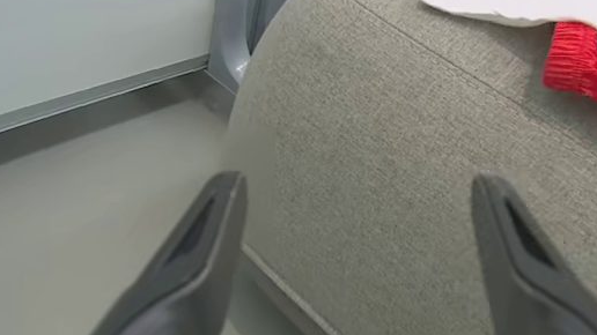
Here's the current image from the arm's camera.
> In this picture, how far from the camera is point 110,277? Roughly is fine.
The depth of point 110,277 is 539 mm.
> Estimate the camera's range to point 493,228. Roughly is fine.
Seen from the camera, point 493,228 lies at a depth of 92 mm.
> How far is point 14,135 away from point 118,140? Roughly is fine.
Straight-line distance, point 14,135 to point 118,140: 108 mm.
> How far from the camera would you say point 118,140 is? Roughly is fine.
The range from the camera to point 118,140 is 673 mm.
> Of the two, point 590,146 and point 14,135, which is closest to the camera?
Of point 590,146 and point 14,135, the camera is closer to point 590,146.
